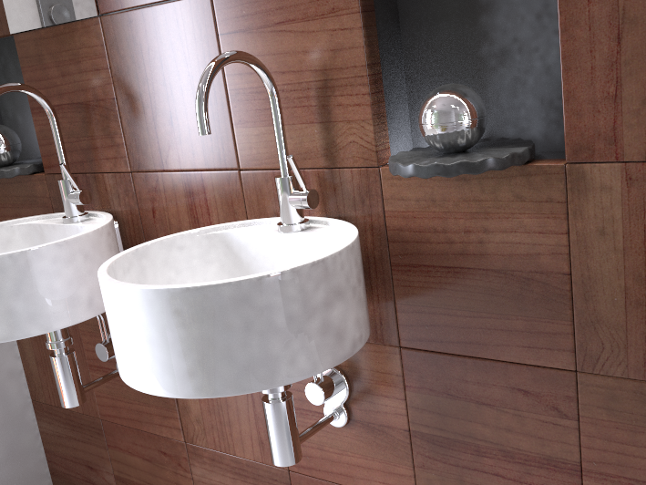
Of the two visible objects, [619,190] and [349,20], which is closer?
[619,190]

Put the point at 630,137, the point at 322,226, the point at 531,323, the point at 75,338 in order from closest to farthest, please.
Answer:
the point at 630,137 < the point at 531,323 < the point at 322,226 < the point at 75,338

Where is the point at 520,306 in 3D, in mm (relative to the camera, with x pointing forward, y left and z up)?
(1238, -305, -99)

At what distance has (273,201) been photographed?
1.49 meters

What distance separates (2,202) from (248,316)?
1208 mm

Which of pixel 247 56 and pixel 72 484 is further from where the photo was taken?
pixel 72 484

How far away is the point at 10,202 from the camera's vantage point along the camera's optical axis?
2.04 meters

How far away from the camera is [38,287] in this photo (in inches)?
60.0

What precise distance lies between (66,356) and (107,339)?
4.8 inches

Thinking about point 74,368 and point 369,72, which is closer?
point 369,72

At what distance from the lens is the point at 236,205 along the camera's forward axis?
5.10ft

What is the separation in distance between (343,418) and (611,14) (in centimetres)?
85

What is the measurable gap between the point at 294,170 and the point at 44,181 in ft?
2.78

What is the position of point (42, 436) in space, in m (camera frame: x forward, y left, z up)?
(2.28, 0.79, -0.55)

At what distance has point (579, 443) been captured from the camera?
4.07ft

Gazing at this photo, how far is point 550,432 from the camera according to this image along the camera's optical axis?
1.26m

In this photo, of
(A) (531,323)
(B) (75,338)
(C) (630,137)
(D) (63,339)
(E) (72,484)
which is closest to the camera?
(C) (630,137)

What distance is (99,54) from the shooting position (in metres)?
1.68

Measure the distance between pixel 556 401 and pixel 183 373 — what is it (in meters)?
0.57

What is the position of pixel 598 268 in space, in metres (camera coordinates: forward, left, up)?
(1.15, -0.39, -0.04)

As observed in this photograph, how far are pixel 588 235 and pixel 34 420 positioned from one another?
5.62 feet

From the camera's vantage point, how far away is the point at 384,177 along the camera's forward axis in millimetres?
1329

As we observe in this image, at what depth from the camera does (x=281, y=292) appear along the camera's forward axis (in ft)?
3.66
